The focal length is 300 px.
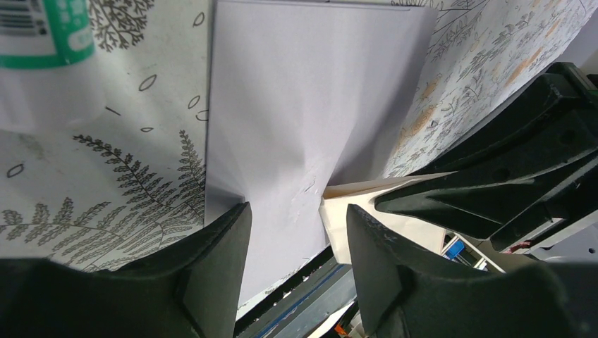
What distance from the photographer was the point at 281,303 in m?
0.325

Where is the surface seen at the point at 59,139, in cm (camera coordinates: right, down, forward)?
(-6.0, -0.8, 7.4)

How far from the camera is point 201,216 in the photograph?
5.26 inches

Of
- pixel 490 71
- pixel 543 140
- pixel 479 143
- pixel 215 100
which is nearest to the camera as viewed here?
pixel 215 100

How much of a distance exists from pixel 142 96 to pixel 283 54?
4.9 cm

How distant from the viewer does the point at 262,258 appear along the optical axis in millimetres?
213

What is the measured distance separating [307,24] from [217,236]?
7.8 centimetres

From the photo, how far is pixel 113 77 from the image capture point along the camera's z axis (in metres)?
0.074

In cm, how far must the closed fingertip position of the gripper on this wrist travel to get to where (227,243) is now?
5.3

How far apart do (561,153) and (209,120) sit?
158mm

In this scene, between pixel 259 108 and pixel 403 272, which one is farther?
pixel 259 108

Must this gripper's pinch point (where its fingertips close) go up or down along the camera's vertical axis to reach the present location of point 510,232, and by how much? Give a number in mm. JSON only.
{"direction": "down", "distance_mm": 19}

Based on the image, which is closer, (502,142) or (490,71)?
(502,142)

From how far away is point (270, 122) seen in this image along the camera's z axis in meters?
0.124

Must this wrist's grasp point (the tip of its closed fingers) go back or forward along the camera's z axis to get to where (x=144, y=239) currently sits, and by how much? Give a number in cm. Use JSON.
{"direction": "back", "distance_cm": 3.1}

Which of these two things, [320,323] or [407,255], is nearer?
[407,255]

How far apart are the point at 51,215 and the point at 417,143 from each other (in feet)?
0.877

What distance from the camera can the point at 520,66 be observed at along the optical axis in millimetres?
366

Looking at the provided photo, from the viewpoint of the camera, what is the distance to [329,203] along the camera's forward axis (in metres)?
0.212

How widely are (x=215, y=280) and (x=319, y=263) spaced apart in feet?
0.835

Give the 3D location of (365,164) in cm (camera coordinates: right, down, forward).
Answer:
(4.9, -0.6, 22.7)

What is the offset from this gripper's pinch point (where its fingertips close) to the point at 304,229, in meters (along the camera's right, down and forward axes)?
(0.005, 0.025, 0.080)

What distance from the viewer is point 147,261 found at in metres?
0.076

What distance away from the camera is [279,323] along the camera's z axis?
0.374 m

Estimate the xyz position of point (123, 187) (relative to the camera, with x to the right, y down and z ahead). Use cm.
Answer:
(-5.6, 0.5, 9.6)

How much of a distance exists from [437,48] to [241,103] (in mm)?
138

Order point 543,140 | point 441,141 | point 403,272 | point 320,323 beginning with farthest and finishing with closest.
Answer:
point 320,323 > point 441,141 > point 543,140 > point 403,272
